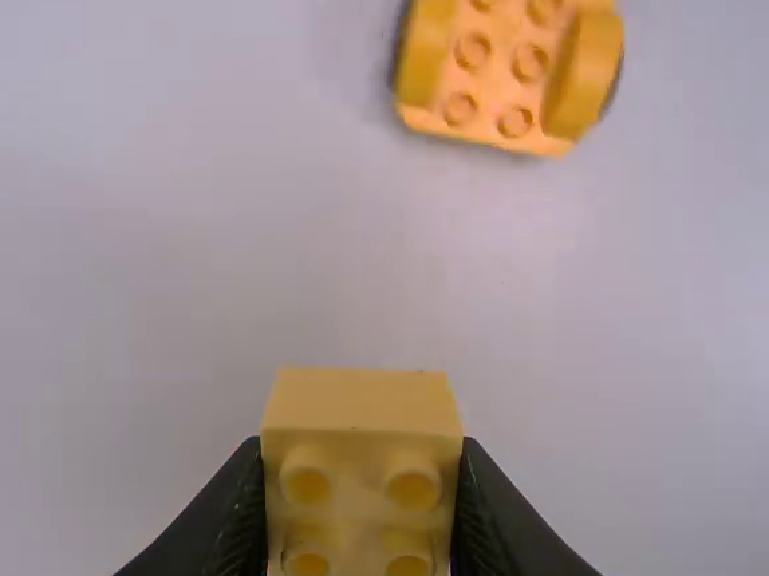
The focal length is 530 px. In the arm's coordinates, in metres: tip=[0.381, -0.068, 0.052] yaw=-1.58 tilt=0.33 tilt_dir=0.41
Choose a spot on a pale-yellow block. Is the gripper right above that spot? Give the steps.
Pale-yellow block: pixel (362, 402)
Spot straight below the gripper: (354, 468)
Offset right in the picture ~ 0.001 m
Offset up in the picture ~ 0.013 m
Picture right, in the arm's axes = (cos(yaw), sin(yaw)) = (cos(-1.58), sin(-1.58)) = (-0.009, -1.000)
Picture up, in the arm's axes = (-sin(yaw), cos(yaw)) = (1.000, -0.009)
Move = offset right * picture right + offset up * picture up = 0.001 * (-0.009, -1.000) + 0.013 * (1.000, -0.009) = (0.013, -0.001) m
Goal = tip + move = (0.381, -0.068) + (0.013, -0.001) = (0.394, -0.069) m
Distance to move = sqrt(0.013**2 + (-0.001)**2) = 0.013 m
Lined up (within 0.02 m)? 0.013 < 0.02, so yes
